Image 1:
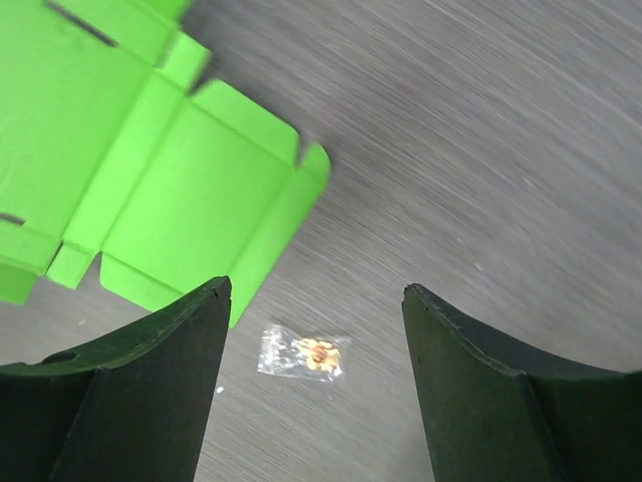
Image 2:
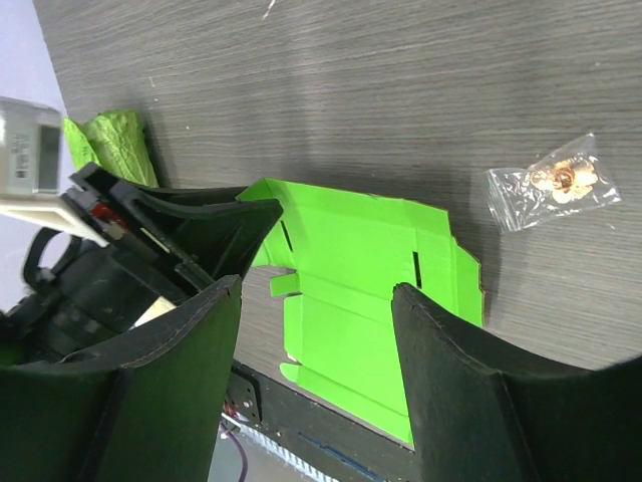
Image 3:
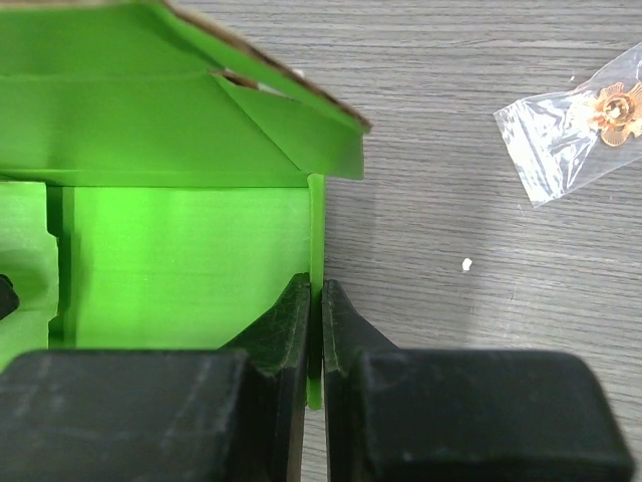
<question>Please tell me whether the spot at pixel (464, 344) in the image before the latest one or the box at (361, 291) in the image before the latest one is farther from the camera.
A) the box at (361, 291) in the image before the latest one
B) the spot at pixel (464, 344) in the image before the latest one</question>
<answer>A</answer>
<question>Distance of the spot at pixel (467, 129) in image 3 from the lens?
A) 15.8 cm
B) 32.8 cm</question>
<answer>A</answer>
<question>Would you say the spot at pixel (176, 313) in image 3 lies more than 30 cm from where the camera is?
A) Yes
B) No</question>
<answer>B</answer>
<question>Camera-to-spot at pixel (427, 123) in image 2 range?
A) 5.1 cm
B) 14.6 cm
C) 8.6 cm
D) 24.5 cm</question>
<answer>D</answer>
